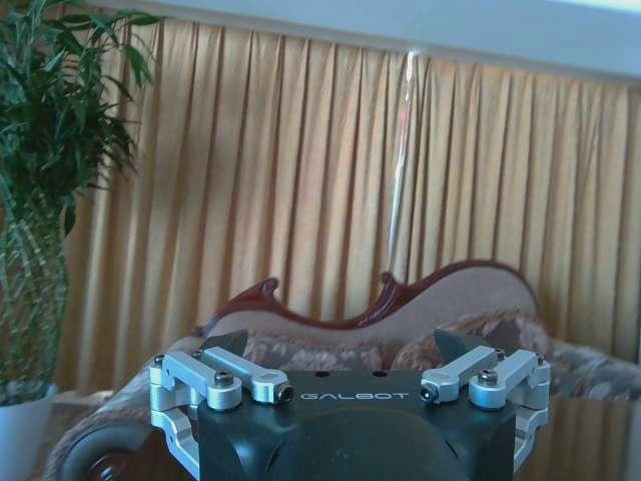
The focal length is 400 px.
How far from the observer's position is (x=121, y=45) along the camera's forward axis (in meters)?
1.90

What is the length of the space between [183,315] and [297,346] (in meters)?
1.04

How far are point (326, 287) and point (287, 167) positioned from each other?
77.3 cm

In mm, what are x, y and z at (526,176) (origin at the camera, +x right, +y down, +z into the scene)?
(1357, -460, 2610)

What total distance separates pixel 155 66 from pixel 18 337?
163.3 centimetres

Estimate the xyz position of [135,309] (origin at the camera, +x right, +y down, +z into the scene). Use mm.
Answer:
(-1103, 373, 2319)

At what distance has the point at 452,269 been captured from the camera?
1.98m

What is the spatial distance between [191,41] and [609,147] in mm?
2835

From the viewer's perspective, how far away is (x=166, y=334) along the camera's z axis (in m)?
2.37

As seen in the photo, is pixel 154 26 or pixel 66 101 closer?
pixel 66 101

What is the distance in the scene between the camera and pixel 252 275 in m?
2.40

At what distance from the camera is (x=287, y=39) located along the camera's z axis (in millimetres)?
2433

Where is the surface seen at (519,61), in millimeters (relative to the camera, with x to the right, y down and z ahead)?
(1237, -1159, 2457)

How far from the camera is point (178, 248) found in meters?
2.38

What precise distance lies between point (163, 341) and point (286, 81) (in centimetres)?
175.2

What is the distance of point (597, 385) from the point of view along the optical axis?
1305 millimetres

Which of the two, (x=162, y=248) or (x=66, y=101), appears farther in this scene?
(x=162, y=248)

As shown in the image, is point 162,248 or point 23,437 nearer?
point 23,437

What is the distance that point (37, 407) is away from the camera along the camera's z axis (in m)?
1.61

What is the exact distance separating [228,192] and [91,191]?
0.77 m

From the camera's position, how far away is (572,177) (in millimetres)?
2648
